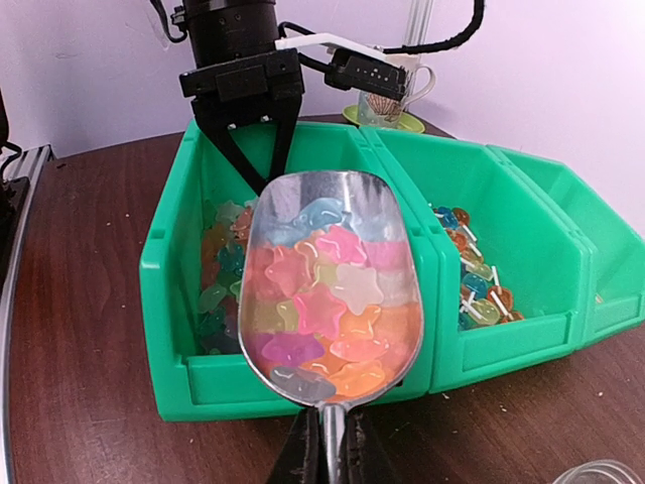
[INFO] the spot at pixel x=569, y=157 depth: 18.2 inches
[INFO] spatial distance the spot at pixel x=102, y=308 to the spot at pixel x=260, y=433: 6.2 inches
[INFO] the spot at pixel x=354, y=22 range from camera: 23.5 inches
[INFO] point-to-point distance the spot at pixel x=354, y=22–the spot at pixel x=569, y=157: 19.0 inches
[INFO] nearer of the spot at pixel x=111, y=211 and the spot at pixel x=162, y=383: the spot at pixel x=162, y=383
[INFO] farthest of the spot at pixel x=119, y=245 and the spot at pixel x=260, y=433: the spot at pixel x=119, y=245
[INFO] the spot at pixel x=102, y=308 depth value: 8.8 inches
